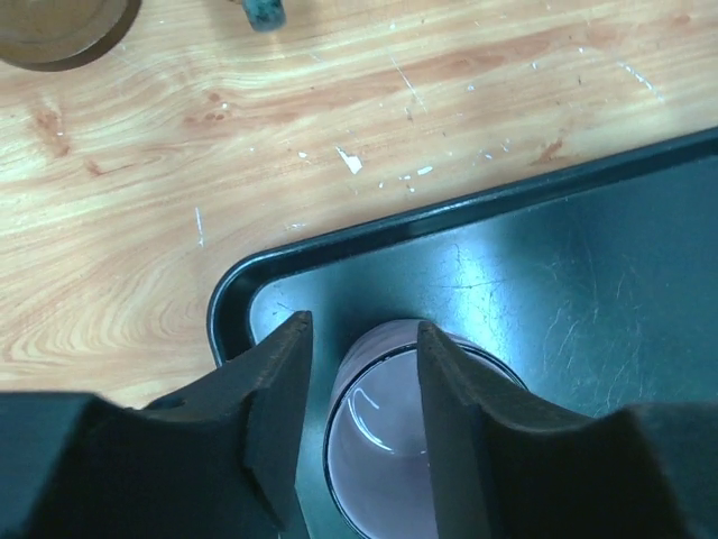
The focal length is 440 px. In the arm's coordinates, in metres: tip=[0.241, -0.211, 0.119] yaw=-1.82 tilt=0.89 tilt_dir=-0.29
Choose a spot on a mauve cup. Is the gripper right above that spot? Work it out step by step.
Mauve cup: at (393, 448)
Where the gripper would land: (357, 308)
Error right in the image ≈ 0.022 m
Error up in the image ≈ -0.079 m
Image right, in the arm's axes = (cos(yaw), sin(yaw)) = (cos(-1.82), sin(-1.82)) = (-0.247, -0.969)
Image up, in the arm's axes = (-sin(yaw), cos(yaw)) = (0.969, -0.247)
Move = error right × image right + error up × image up = 0.022 × (-0.247, -0.969) + (-0.079) × (0.969, -0.247) = (-0.082, -0.002) m
New position = tip + move = (0.241, -0.211) + (-0.082, -0.002) = (0.159, -0.213) m
Length of the move = √((-0.082)² + (-0.002)²) = 0.082 m
Lined up (within 0.02 m)? 0.082 ≥ 0.02, so no
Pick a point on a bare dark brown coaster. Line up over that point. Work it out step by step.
Bare dark brown coaster: at (57, 29)
Where the gripper would land: (357, 308)
Error right in the image ≈ -0.162 m
Error up in the image ≈ 0.146 m
Image right, in the arm's axes = (cos(yaw), sin(yaw)) = (cos(-1.82), sin(-1.82)) = (-0.247, -0.969)
Image up, in the arm's axes = (-sin(yaw), cos(yaw)) = (0.969, -0.247)
Move = error right × image right + error up × image up = -0.162 × (-0.247, -0.969) + 0.146 × (0.969, -0.247) = (0.181, 0.121) m
New position = tip + move = (0.241, -0.211) + (0.181, 0.121) = (0.422, -0.090) m
Length of the move = √(0.181² + 0.121²) = 0.218 m
Already lined up (within 0.02 m)? 0.218 ≥ 0.02, so no
